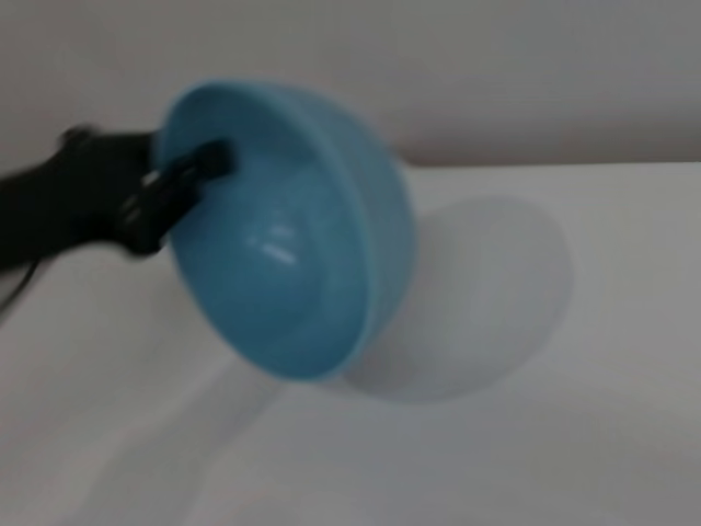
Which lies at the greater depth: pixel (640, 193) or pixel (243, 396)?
pixel (243, 396)
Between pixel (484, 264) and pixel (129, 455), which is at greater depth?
pixel (129, 455)
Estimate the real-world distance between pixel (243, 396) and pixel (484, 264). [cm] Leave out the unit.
19
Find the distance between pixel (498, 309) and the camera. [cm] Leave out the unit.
39
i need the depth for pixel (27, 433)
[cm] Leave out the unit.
59
